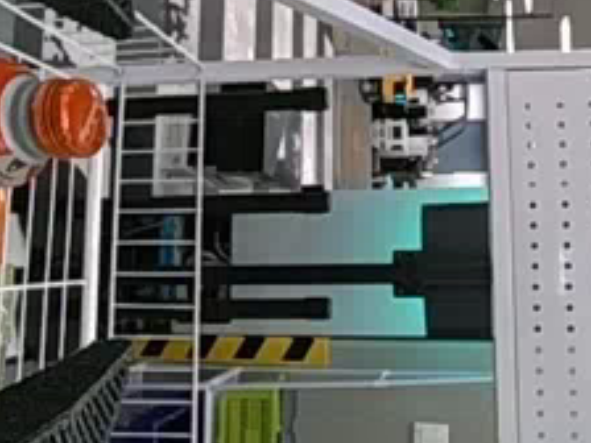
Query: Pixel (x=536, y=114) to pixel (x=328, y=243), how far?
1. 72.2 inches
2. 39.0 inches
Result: 1
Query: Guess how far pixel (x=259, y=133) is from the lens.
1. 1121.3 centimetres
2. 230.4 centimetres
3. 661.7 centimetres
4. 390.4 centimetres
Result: 2
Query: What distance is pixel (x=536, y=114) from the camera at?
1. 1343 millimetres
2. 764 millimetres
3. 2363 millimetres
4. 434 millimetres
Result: 4
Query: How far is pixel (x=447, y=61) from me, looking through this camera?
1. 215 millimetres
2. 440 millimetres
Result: 2
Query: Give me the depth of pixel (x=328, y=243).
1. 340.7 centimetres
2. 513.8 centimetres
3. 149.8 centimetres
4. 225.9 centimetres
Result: 4
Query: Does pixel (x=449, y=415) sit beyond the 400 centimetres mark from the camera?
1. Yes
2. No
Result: 2
